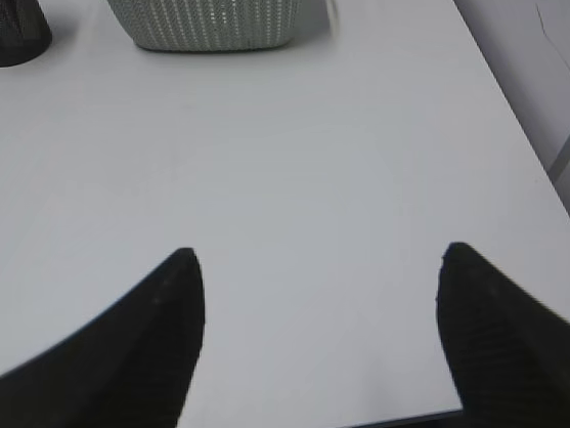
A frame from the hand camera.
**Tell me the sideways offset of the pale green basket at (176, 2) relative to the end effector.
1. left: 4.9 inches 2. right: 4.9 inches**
1

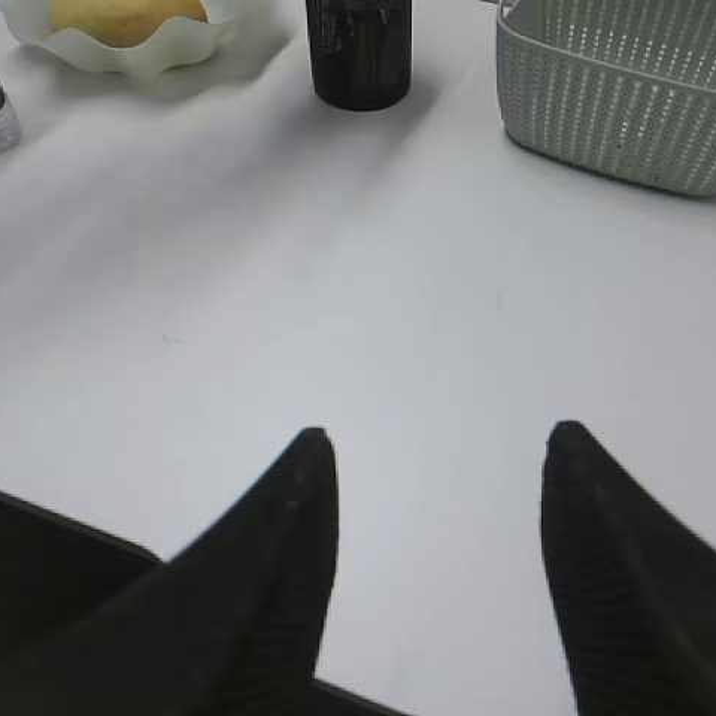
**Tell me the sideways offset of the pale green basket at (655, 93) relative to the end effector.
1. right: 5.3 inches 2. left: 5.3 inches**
1

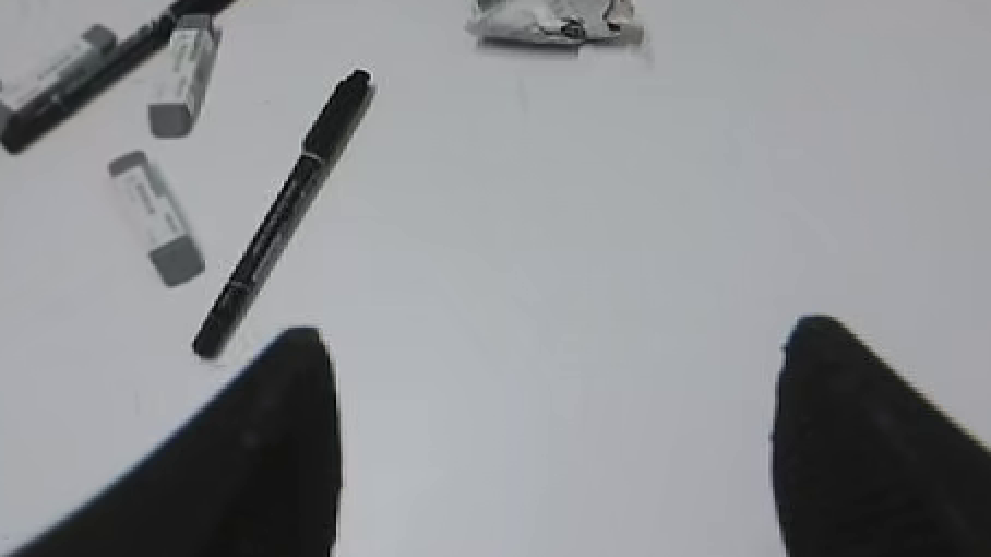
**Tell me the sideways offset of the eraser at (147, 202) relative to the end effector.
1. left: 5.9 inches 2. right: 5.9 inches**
1

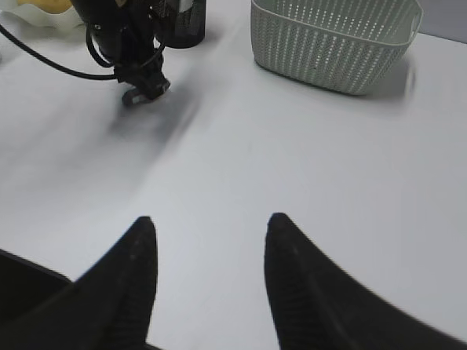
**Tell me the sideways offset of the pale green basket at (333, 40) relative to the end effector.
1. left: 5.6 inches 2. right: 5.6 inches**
2

